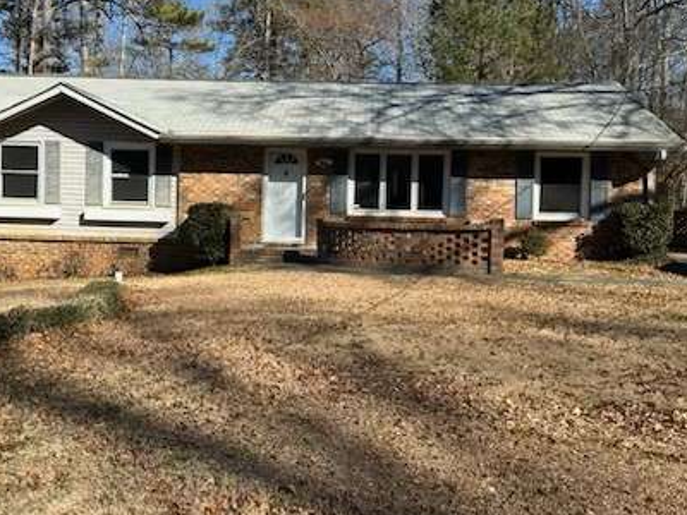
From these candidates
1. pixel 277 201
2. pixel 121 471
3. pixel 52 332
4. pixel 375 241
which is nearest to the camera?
pixel 121 471

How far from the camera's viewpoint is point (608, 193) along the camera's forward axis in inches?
649

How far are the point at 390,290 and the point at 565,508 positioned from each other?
23.0 feet

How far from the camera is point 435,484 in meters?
4.41

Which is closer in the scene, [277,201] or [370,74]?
[277,201]

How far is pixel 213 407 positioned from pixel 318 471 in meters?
1.37

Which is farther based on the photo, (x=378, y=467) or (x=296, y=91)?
(x=296, y=91)

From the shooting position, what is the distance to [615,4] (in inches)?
1162

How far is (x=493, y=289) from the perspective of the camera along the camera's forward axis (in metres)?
11.5

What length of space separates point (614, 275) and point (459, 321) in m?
6.42

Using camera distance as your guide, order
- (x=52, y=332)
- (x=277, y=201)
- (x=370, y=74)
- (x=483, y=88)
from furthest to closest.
1. (x=370, y=74)
2. (x=483, y=88)
3. (x=277, y=201)
4. (x=52, y=332)

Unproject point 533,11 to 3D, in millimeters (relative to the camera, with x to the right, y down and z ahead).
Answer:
(5588, -7277, 22856)

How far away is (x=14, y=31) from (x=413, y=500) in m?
30.7

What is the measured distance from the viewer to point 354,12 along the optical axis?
32051 mm

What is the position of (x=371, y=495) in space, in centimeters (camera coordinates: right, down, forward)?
(15, 129, 426)

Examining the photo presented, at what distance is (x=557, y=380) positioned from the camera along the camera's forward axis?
21.4ft

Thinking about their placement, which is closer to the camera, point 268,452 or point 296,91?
point 268,452

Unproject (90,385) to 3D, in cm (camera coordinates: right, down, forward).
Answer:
(-203, 102, 614)

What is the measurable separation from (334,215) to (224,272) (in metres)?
3.12

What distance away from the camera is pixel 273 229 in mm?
16408

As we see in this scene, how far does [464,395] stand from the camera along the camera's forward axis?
6023mm

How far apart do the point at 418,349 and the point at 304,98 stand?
1212cm

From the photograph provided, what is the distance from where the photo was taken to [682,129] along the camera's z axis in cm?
2846
